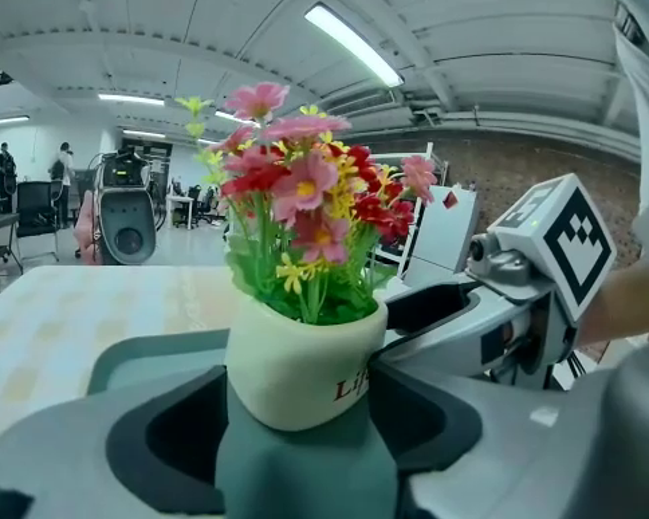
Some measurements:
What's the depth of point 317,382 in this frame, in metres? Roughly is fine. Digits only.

0.1

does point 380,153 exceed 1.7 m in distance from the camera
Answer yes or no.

yes

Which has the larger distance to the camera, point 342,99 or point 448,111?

point 342,99

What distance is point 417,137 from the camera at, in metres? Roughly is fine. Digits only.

2.9

